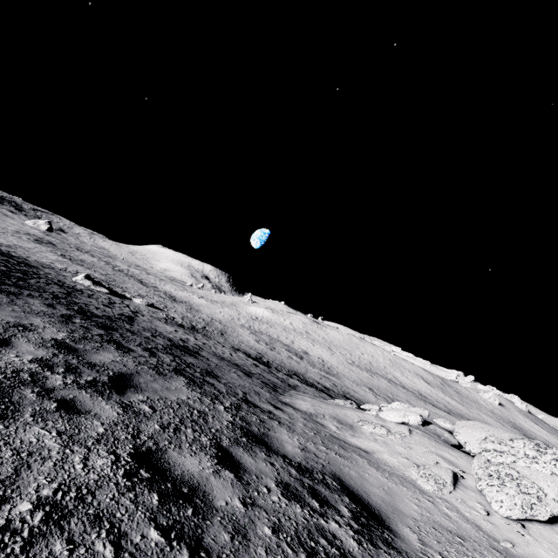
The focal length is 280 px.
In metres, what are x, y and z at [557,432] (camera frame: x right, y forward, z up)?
(77.82, 77.94, -42.74)

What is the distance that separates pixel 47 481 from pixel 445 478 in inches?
254

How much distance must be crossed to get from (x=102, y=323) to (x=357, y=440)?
9.36 m

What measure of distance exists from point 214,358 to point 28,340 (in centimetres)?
859

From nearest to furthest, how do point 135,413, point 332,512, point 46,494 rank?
1. point 46,494
2. point 332,512
3. point 135,413

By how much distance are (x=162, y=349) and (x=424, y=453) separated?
8.31 metres

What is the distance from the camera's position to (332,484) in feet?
13.1

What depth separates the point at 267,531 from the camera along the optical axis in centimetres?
254

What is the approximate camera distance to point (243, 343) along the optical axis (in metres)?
37.4

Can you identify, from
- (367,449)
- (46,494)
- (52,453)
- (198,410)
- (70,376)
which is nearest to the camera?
(46,494)

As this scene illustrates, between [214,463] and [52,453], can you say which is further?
[214,463]

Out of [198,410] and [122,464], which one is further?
[198,410]

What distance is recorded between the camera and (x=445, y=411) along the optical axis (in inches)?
1833

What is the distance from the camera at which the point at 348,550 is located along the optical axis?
274 centimetres

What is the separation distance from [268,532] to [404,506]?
2.70 m

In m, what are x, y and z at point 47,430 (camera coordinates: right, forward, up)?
(-2.26, 2.72, -1.48)

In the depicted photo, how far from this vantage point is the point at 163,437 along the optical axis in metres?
3.44

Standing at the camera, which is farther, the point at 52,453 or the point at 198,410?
the point at 198,410

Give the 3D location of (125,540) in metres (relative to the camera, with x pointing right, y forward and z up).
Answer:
(-1.03, 1.88, -1.76)

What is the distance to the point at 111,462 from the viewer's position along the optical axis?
2.60 m

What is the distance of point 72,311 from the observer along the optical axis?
1000 centimetres

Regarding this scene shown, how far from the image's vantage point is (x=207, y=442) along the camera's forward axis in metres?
3.74

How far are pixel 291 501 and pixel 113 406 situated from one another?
2567mm
